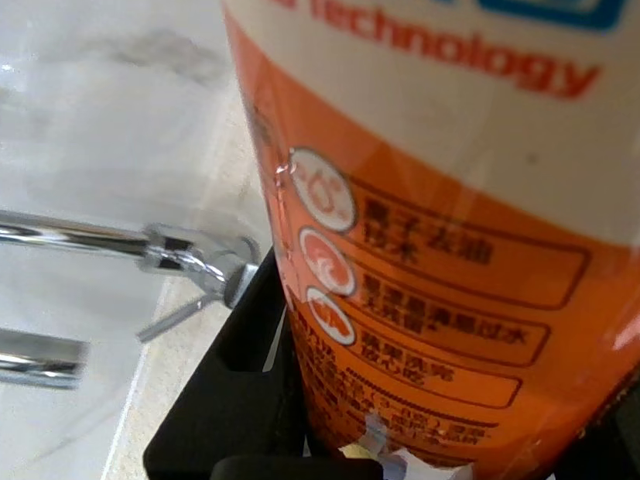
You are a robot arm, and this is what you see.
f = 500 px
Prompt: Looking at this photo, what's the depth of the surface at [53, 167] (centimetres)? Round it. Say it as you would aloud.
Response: Forty-five centimetres

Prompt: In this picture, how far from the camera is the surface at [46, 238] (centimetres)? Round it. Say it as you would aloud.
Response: Forty centimetres

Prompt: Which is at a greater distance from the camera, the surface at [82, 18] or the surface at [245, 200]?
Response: The surface at [245, 200]

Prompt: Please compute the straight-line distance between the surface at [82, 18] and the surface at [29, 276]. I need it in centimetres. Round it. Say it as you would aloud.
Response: Twenty-two centimetres

